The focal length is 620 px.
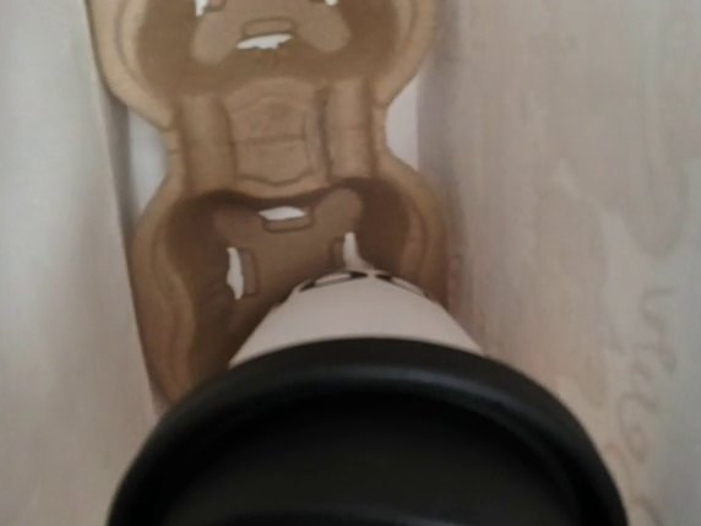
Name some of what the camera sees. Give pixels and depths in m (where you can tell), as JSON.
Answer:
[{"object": "cardboard carrier", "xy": [271, 243]}, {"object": "coffee cup", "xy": [360, 404], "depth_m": 0.081}]

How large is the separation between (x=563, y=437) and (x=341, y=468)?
0.105ft

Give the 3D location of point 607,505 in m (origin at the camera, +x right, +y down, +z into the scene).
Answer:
(0.039, 0.037, 0.087)

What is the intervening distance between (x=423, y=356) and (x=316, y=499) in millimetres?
24

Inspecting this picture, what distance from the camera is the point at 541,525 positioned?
2.92 inches

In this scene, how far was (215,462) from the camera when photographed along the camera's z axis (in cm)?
8.0

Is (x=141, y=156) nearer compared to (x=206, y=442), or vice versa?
(x=206, y=442)

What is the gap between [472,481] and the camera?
0.249 feet

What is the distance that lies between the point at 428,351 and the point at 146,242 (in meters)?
0.162

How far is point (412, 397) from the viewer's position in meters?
0.082

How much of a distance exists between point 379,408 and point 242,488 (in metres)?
0.020

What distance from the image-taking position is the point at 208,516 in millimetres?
72

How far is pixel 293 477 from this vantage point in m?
0.072

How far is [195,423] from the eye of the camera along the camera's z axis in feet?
0.264

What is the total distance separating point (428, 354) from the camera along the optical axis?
0.270ft

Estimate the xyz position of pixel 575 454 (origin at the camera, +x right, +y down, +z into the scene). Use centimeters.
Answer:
(3.2, 2.7, 8.3)

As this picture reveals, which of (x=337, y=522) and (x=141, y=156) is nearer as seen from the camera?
(x=337, y=522)
